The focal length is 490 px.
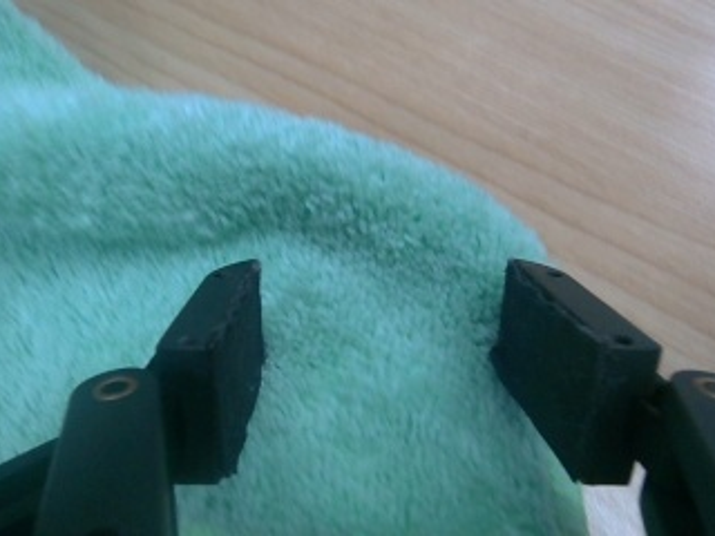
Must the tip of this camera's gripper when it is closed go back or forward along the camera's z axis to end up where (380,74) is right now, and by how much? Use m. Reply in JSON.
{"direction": "forward", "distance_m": 0.046}

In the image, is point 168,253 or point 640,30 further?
point 640,30

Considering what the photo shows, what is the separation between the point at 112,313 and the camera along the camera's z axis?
0.101 meters

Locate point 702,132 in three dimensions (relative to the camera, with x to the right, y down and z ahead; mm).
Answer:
(99, -39, 142)

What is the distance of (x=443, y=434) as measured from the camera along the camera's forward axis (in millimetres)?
88

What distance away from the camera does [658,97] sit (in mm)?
149

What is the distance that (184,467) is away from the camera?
2.74 inches

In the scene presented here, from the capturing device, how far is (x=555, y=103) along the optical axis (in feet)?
0.489

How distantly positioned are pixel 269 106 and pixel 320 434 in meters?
0.107

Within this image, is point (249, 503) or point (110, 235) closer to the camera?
point (249, 503)

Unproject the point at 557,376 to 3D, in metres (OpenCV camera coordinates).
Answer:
(0.031, 0.017, 0.077)

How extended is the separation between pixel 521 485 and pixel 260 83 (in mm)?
138

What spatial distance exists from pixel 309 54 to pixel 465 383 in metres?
0.124

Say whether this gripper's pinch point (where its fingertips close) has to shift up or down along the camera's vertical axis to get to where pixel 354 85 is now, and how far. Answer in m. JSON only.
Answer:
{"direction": "up", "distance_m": 0.065}

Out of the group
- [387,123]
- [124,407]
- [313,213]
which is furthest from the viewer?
[387,123]

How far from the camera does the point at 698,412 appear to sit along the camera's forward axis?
0.060 metres

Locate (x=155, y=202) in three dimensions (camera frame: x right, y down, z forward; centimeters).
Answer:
(-4.6, -1.5, 10.8)

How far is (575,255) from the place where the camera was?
12.4 cm

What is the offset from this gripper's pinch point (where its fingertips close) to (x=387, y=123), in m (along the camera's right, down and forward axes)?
(0.004, -0.050, 0.035)

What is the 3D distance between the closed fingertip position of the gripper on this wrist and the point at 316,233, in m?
0.021

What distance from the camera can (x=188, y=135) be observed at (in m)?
0.108

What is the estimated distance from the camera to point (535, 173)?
137 millimetres

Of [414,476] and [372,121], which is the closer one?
[414,476]

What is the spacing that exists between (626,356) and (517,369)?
0.024m

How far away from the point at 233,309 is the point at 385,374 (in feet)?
0.109

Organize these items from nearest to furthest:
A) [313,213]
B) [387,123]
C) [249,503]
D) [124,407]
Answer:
[124,407] < [249,503] < [313,213] < [387,123]

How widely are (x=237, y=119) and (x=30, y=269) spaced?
5.9cm
